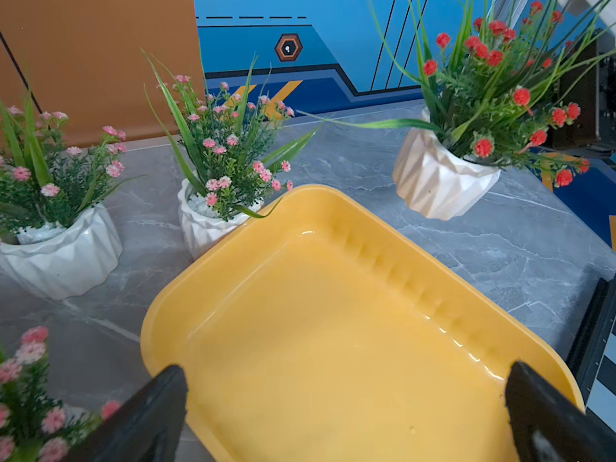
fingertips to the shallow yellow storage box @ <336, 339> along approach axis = 19.2 cm.
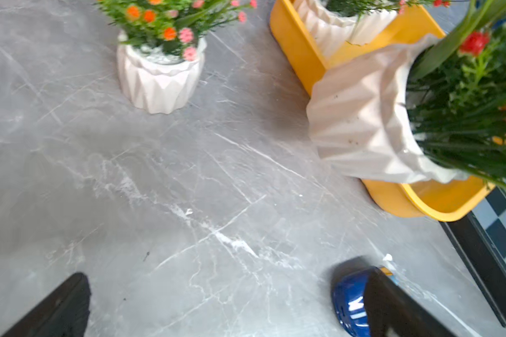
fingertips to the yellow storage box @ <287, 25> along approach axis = 33.1 cm.
